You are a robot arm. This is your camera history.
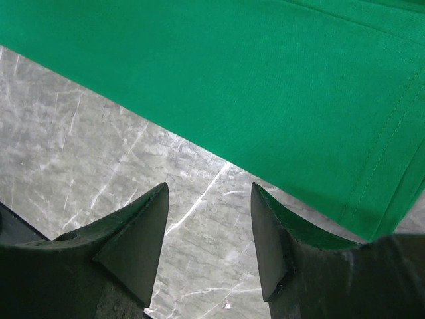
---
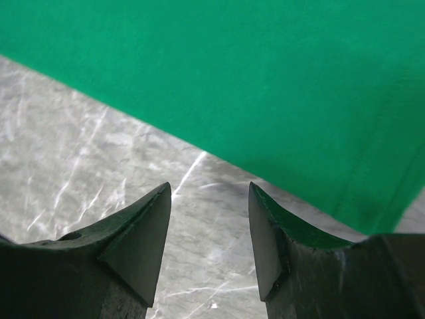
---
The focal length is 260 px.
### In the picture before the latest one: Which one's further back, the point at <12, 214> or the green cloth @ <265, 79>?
the point at <12, 214>

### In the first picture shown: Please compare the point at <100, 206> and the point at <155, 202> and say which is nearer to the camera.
the point at <155, 202>

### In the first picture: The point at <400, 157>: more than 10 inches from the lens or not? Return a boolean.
false

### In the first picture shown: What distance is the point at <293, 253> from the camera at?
2.6 inches

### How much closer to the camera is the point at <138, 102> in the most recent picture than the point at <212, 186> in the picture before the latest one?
1.4 inches

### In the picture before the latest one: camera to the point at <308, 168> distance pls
6.7 inches

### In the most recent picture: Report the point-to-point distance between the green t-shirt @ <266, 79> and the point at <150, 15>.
3.1 inches

